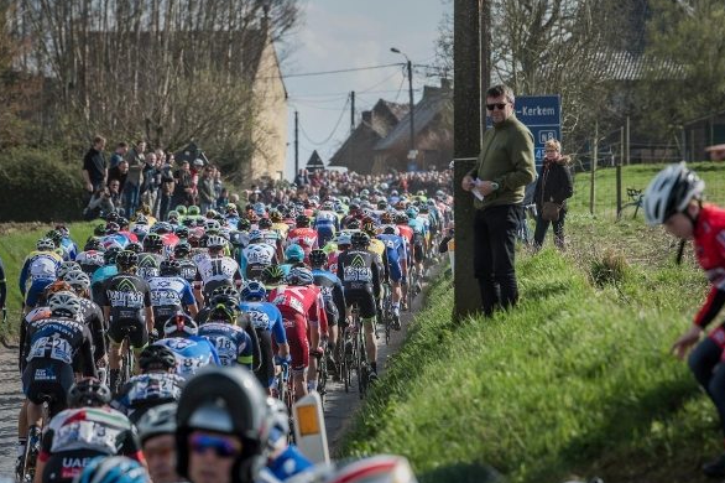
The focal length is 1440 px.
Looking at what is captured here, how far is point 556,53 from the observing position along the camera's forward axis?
33711mm

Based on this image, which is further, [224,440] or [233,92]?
[233,92]

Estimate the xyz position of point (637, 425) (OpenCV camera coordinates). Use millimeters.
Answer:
(1471, 982, 7701)

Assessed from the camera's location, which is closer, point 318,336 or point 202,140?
point 318,336

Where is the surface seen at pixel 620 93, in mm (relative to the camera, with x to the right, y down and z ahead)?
(13451, -7709, 75112)

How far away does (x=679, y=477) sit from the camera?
23.7ft

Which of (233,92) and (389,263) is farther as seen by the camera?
(233,92)

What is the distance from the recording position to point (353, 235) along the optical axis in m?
19.9

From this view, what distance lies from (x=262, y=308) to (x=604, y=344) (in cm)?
578

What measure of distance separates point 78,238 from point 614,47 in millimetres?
17762

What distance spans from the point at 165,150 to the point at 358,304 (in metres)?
29.3

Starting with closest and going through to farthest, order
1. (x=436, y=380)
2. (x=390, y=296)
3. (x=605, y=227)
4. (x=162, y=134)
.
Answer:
(x=436, y=380) < (x=390, y=296) < (x=605, y=227) < (x=162, y=134)

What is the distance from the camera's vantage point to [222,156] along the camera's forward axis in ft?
180

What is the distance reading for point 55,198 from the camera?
3906 centimetres

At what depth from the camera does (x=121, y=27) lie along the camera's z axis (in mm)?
53299

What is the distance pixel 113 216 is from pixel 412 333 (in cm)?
768

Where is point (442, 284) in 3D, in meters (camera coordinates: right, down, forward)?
(1.59, 0.85, 28.75)

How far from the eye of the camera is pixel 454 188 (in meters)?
15.2

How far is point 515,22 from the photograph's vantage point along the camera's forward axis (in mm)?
33023

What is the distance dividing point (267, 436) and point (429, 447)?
3.54 meters

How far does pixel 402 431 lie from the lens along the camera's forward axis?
9.46 metres

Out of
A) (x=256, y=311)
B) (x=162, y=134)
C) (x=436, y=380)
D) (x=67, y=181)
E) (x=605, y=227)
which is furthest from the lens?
(x=162, y=134)

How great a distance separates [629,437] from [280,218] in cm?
1990
